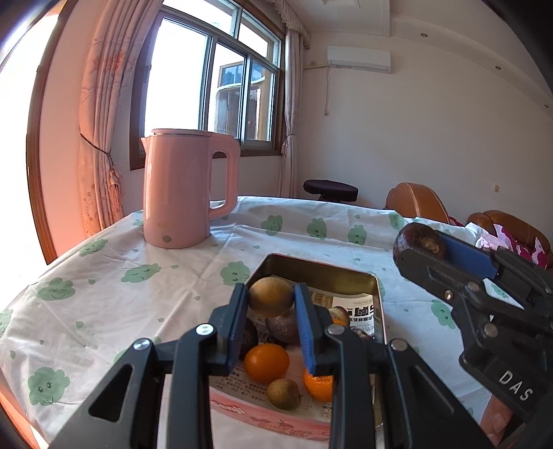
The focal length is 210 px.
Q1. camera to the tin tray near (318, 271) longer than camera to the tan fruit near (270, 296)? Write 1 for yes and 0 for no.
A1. 1

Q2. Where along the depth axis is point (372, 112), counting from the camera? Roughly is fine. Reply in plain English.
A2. From the viewpoint of this photo, point (372, 112) is 197 centimetres away.

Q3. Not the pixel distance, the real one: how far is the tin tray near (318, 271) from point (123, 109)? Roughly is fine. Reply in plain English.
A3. The direct distance between the tin tray near (318, 271) and point (123, 109) works out to 107 centimetres.

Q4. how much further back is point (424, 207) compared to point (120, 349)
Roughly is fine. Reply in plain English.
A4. Measured from the camera, point (424, 207) sits behind point (120, 349) by 99 centimetres.

